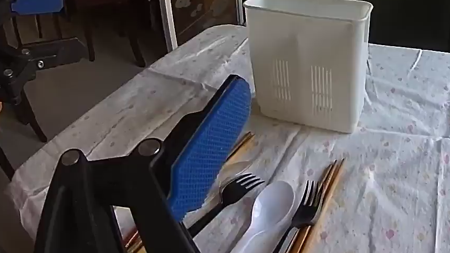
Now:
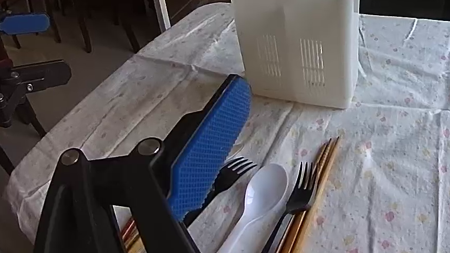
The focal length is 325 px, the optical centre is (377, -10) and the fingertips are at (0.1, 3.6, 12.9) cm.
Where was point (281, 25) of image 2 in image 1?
[294, 52]
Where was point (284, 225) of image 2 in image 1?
[289, 239]
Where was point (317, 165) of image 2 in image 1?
[323, 184]
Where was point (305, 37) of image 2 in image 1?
[316, 64]
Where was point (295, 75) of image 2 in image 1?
[304, 100]
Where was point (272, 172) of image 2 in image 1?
[279, 189]
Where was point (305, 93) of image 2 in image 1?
[313, 116]
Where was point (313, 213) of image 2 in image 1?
[317, 228]
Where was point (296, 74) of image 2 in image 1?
[305, 98]
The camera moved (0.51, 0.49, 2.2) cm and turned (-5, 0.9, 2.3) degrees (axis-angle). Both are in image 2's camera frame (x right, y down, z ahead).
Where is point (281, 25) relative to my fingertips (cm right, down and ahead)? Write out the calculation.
Same point in image 1: (294, 52)
Lens distortion: small
Corrected for the turn = (294, 52) rotated by (5, -0.9, -2.3) degrees = (292, 27)
Shift in x = 292 − 281 = 11 px
Pixels from centre = 292 − 377 = -85 px
Depth = (focal length × move right − pixels from centre × move ahead) / shift = (325 × 0.51 − (-85) × 2.2) / 11 = (165.75 − (-187)) / 11 = 352.75 / 11 = 32.1 cm
Right of the camera ≈ -9.9 cm
Down from the camera ≈ 3.6 cm
Offset = (right, down, depth) − fingertips = (-9.9, 3.6, 32.1) − (0.1, 3.6, 12.9) = (-10.0, 0.0, 19.2) cm
Would the fingertips close on that exact spot? no
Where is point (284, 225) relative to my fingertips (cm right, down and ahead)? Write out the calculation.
Same point in image 1: (289, 239)
Lens distortion: too large to triangulate
Estimated depth ≈ 21.1 cm
Right of the camera ≈ -7.8 cm
Down from the camera ≈ 19.8 cm
Offset = (right, down, depth) − fingertips = (-7.8, 19.8, 21.1) − (0.1, 3.6, 12.9) = (-7.9, 16.2, 8.2) cm
Would the fingertips close on that exact spot? no
